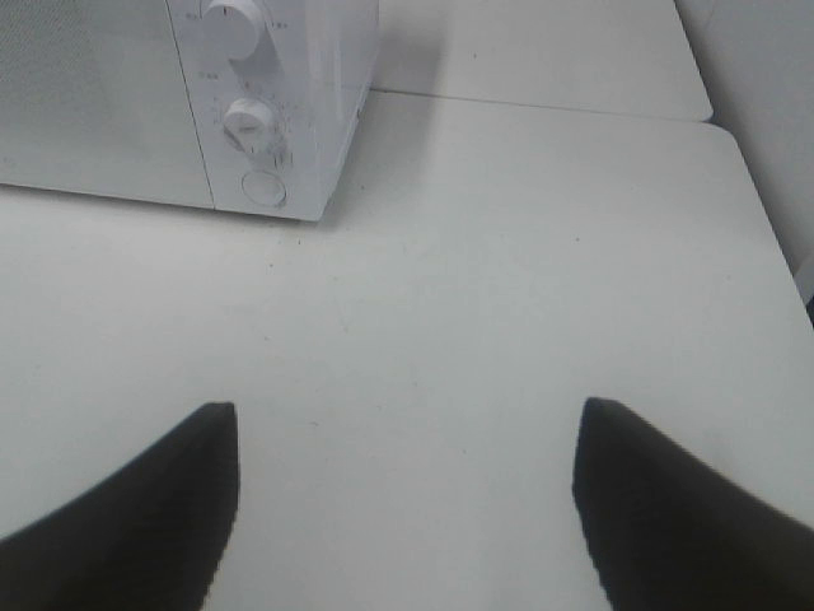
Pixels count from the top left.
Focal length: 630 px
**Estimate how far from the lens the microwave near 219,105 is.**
46.9 cm.

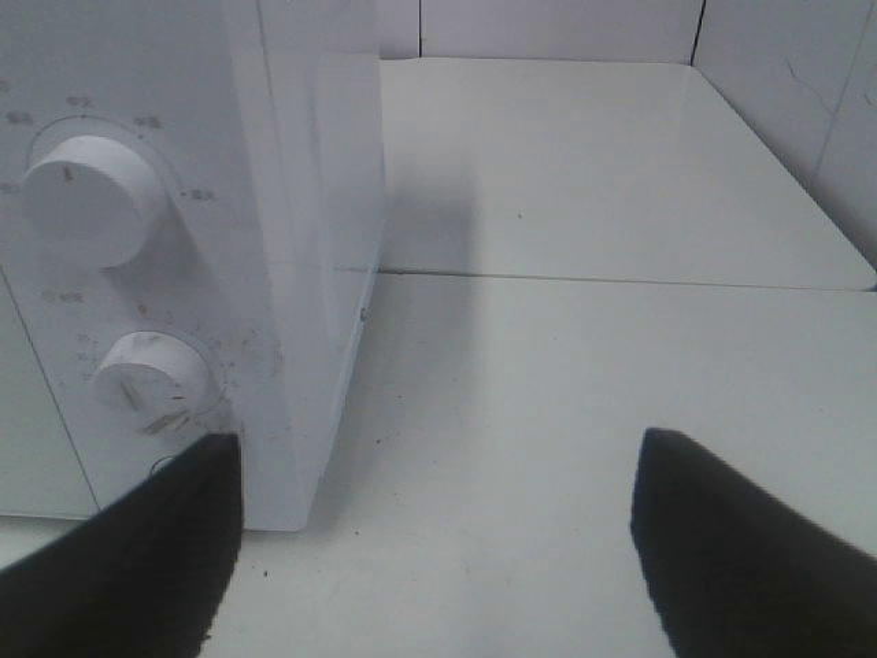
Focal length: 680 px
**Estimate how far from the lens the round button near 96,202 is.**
20.3 cm.

